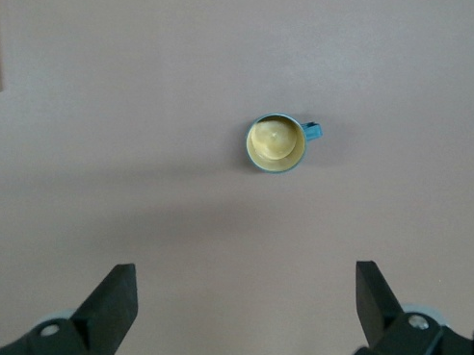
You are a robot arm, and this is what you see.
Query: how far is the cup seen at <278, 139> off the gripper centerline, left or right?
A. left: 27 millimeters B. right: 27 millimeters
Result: B.
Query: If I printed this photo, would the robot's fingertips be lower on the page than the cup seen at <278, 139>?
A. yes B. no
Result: A.
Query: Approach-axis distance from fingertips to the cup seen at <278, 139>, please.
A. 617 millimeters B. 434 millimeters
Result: B.
